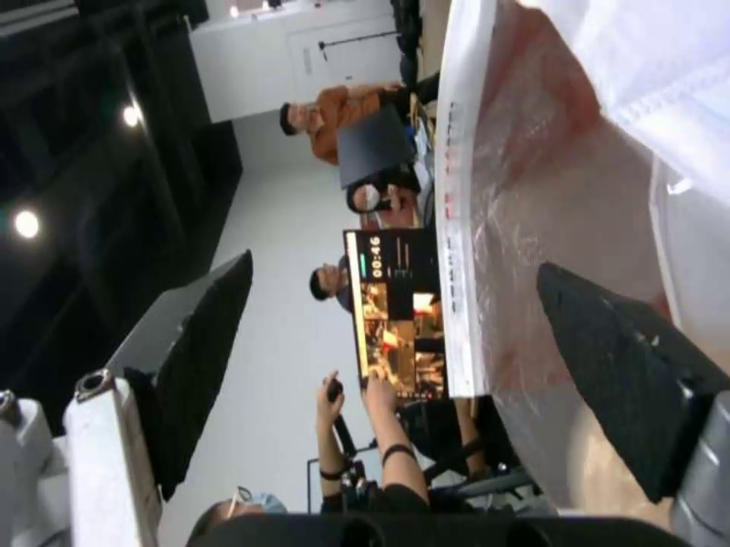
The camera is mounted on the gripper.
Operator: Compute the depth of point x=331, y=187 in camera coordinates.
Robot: 5.05 m.
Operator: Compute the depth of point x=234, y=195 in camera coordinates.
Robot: 5.24 m.
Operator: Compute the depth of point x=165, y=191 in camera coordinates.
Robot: 4.10 m.
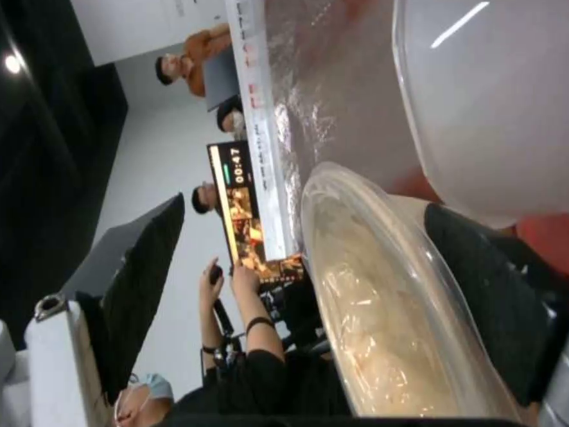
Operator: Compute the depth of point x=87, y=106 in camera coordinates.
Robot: 4.43 m.
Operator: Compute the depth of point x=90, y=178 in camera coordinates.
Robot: 4.20 m.
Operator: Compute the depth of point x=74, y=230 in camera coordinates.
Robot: 3.69 m.
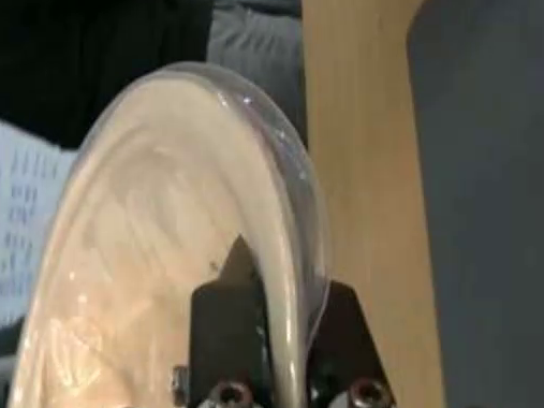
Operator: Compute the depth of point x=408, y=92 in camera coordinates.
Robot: 0.60 m.
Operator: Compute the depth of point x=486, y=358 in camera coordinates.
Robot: 0.43 m.
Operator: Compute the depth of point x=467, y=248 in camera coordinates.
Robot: 0.47 m.
